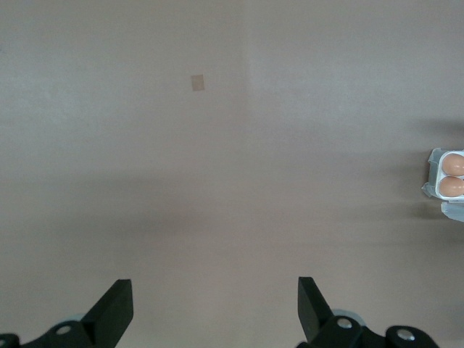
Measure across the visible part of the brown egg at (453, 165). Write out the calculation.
Actual span ≈ 4.1 cm
Edge pixels: (453, 154), (453, 175)
Apparent span = 175 − 154 = 21 px
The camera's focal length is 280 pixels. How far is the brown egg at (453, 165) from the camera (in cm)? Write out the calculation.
Depth = focal length × actual span ÷ apparent span = 280 × 4.1 ÷ 21 = 54.7 cm
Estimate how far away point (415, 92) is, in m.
0.556
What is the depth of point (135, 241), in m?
0.597
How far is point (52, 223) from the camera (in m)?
0.587
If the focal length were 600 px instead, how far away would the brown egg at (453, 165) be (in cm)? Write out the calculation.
Depth = focal length × actual span ÷ apparent span = 600 × 4.1 ÷ 21 = 117.1 cm
